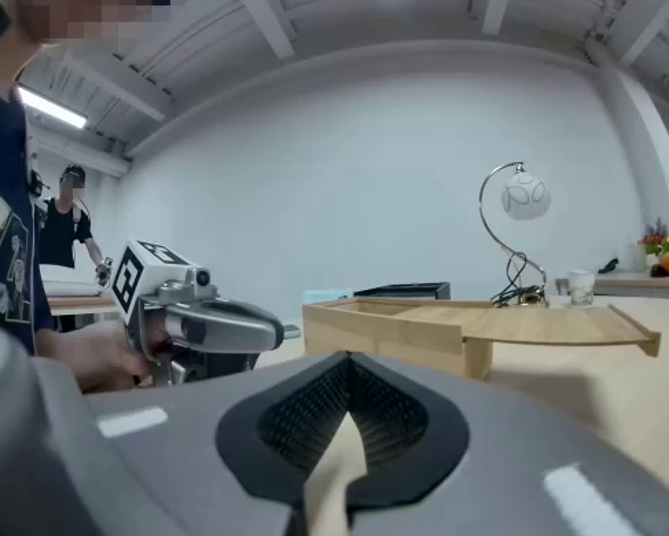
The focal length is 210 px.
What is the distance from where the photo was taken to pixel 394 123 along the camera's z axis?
1175 millimetres

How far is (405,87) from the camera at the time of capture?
1.157m

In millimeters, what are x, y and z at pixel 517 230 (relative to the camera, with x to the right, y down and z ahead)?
(1078, -210, 957)

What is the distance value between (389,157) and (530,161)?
0.973m

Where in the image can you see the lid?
[552,316]

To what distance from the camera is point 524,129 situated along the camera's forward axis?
0.923m

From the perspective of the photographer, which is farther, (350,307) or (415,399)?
(350,307)

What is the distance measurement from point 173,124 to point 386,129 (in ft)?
8.120

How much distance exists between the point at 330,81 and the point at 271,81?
23.72 inches

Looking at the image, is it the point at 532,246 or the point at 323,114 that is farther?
the point at 323,114

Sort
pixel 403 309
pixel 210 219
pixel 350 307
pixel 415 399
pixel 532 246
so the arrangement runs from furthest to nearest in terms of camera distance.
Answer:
pixel 210 219 > pixel 532 246 > pixel 350 307 > pixel 403 309 > pixel 415 399

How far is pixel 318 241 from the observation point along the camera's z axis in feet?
4.226

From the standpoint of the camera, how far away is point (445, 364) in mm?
141

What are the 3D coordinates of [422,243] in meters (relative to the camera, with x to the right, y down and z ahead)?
(0.504, -0.135, 1.121)

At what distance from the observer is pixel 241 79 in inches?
59.80

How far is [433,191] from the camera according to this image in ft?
3.624

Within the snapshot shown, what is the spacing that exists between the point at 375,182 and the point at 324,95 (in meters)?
0.887

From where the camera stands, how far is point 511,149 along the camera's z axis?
0.958m
